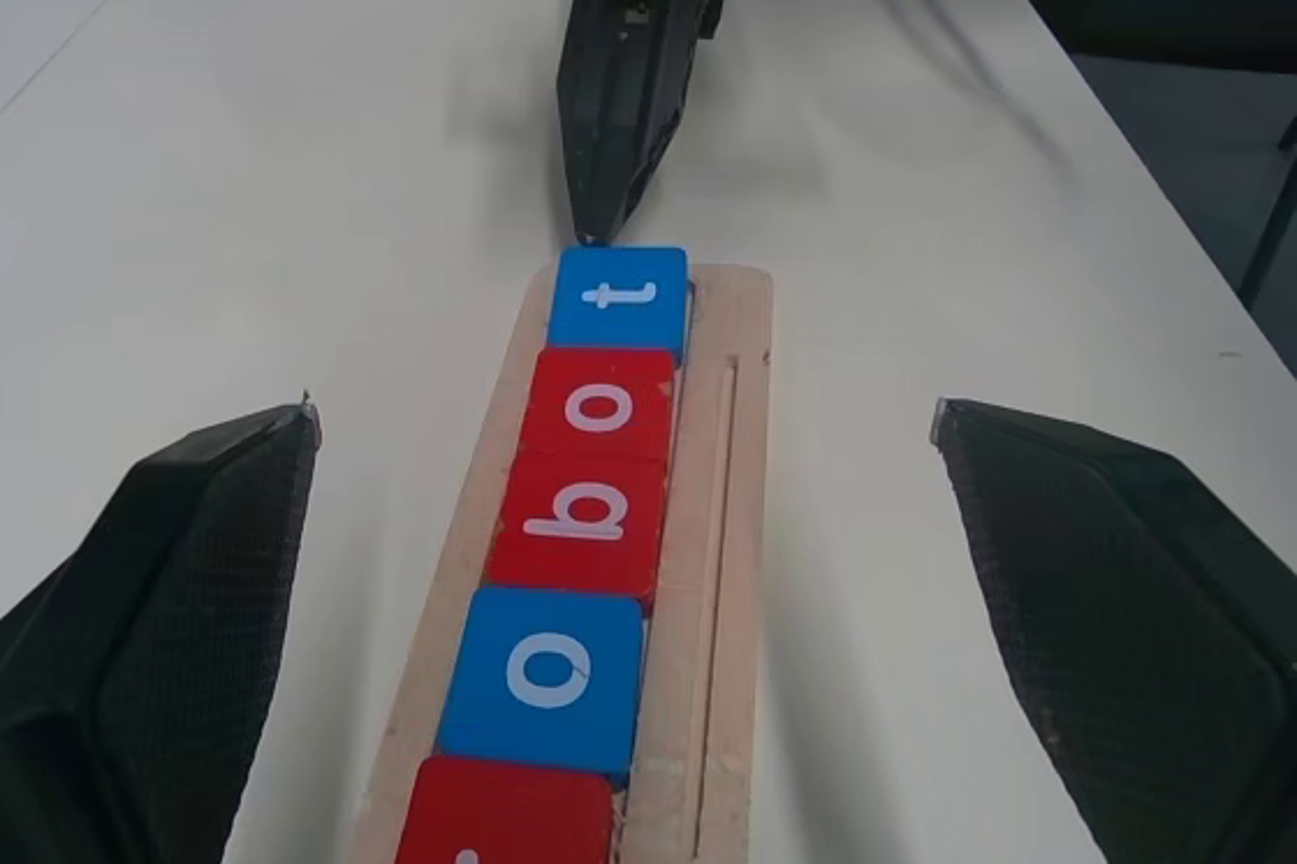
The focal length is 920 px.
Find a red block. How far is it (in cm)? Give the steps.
Position in the image: (496, 832)
Endpoints: (404, 830), (610, 830)
Size in pixels = 610 - 404 = 206 px
Physical size ≈ 2.6 cm
Distance = focal length × physical size / size in pixels = 920 × 2.6 / 206 = 11.6 cm
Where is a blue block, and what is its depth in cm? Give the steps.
Position in the image: (547, 670)
Endpoints: (457, 660), (637, 695)
Size in pixels = √((637 - 457)² + (695 - 660)²) = 183 px
Physical size ≈ 2.6 cm
Distance = focal length × physical size / size in pixels = 920 × 2.6 / 183 = 13.1 cm
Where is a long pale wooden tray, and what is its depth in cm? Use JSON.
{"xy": [682, 811], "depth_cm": 11.5}
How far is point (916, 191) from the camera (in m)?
0.246
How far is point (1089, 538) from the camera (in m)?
0.074
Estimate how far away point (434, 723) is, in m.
0.127
